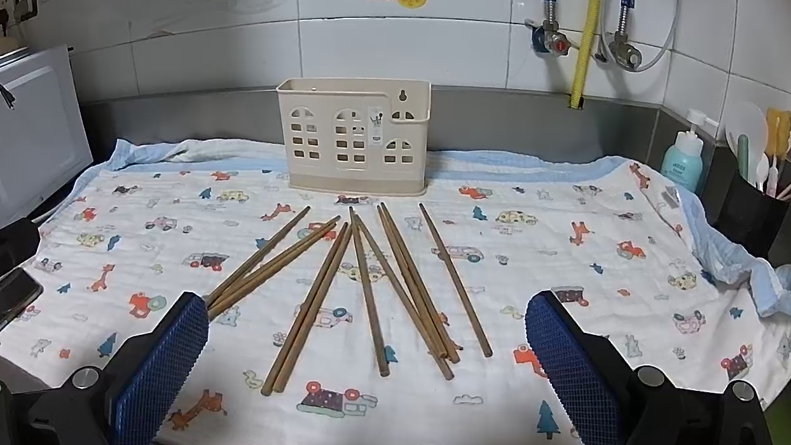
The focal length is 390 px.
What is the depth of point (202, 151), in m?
0.628
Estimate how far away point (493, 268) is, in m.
0.390
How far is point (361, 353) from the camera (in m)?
0.303
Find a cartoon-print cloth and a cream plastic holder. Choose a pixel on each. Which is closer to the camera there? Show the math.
Cartoon-print cloth: pixel (486, 437), depth ≈ 22.6 cm
Cream plastic holder: pixel (355, 135), depth ≈ 49.3 cm
Depths: 22.6 < 49.3
Closer to the camera: cartoon-print cloth
